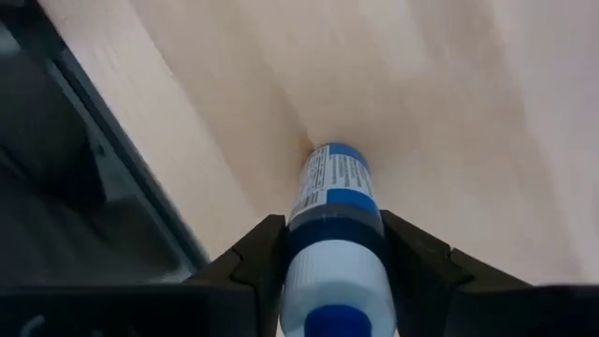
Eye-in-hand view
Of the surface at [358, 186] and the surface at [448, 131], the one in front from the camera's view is the surface at [358, 186].
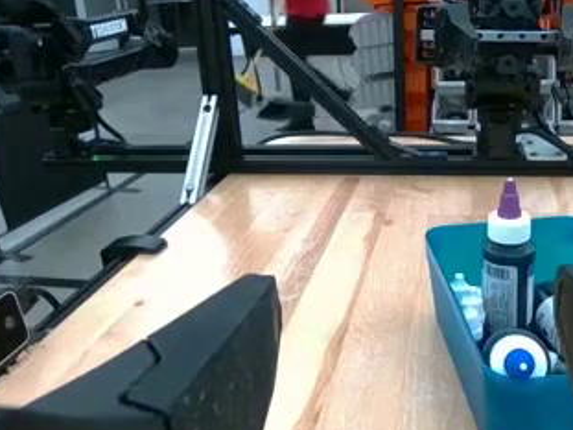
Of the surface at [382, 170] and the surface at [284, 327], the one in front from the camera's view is the surface at [284, 327].
